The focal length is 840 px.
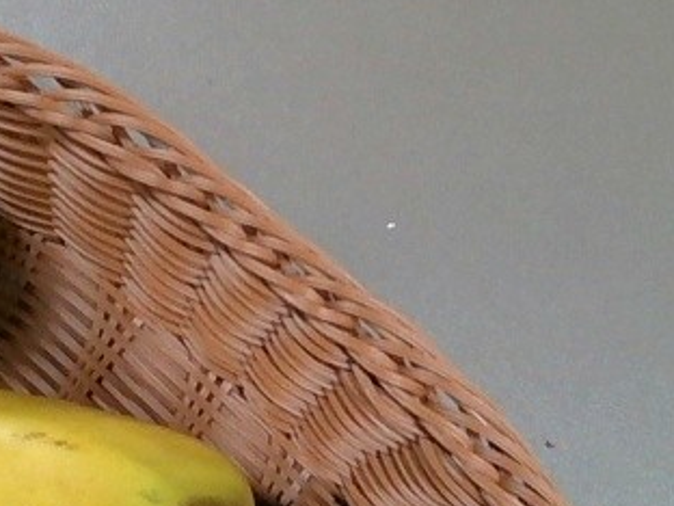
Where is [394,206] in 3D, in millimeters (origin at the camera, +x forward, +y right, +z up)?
(272, 18, 15)

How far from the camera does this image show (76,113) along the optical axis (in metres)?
0.203

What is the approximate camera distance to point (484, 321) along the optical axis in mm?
270

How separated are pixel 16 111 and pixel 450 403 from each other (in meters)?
0.130

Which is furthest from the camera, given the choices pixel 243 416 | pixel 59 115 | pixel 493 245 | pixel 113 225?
pixel 493 245

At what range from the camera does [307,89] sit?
27.3cm

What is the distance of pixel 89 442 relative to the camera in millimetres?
203

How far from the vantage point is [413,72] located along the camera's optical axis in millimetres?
278

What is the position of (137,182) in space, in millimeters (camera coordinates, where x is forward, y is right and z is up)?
(207, -50, 18)

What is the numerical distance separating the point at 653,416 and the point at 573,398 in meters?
0.025

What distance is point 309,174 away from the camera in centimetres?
27.0

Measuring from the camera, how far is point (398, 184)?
27.3 centimetres

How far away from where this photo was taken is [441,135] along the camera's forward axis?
0.906ft

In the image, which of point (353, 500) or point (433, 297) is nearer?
point (353, 500)

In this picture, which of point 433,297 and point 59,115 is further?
point 433,297

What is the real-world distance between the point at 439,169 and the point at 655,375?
93 mm

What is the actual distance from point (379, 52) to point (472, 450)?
0.136 meters

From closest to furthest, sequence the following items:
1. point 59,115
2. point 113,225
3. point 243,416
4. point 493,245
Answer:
point 59,115 → point 113,225 → point 243,416 → point 493,245

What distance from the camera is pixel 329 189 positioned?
0.270 m

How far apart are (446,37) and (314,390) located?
127mm

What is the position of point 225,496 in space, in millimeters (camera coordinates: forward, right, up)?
(208, -28, -61)

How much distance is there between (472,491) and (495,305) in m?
0.079

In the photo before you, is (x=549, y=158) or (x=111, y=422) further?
(x=549, y=158)
